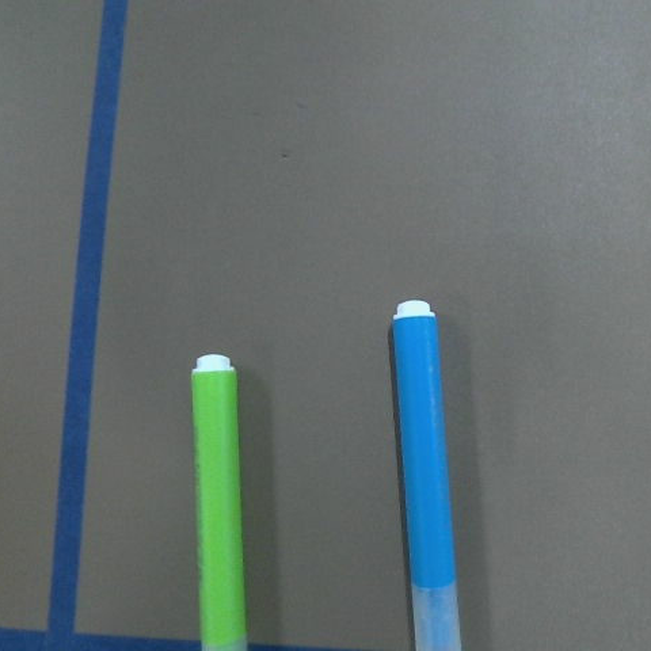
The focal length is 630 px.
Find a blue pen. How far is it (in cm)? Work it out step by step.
Pixel: (421, 446)
Edges: (401, 478), (449, 474)
Size in the image = √((449 − 401)² + (478 − 474)²) = 48 px
Physical size ≈ 1.6 cm
Distance from the camera = focal length × physical size ÷ size in the image = 630 × 1.6 ÷ 48 = 21.0 cm
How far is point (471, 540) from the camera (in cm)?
21.6
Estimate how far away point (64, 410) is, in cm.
22.8
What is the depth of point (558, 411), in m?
0.220
